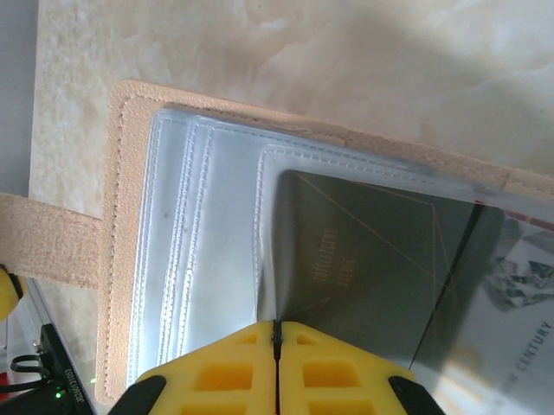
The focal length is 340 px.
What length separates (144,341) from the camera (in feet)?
0.361

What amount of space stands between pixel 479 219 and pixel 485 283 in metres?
0.018

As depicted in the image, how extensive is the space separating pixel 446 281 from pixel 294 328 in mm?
48

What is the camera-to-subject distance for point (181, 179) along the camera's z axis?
0.101 meters

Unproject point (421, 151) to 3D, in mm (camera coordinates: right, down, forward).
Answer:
(38, -16, 90)

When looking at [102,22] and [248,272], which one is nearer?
[248,272]

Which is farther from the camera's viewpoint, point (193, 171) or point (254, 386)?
point (193, 171)

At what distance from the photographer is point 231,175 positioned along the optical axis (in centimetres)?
10.3

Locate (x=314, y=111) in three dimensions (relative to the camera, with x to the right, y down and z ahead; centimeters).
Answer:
(1.5, -3.9, 13.3)

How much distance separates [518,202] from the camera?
0.290 feet

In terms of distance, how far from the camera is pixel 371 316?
3.98 inches

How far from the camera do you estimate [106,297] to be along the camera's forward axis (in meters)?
0.105

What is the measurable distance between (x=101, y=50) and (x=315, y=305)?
26.1cm

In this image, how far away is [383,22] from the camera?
0.112 metres

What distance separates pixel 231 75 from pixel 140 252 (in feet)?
0.326

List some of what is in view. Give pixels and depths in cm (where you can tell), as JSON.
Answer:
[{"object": "dark credit card", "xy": [372, 260], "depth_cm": 9.6}, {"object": "pale printed card", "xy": [519, 295], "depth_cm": 8.9}, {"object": "clear sleeve", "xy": [209, 260]}]

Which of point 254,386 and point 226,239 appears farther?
point 226,239

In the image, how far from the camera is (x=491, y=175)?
0.301 ft
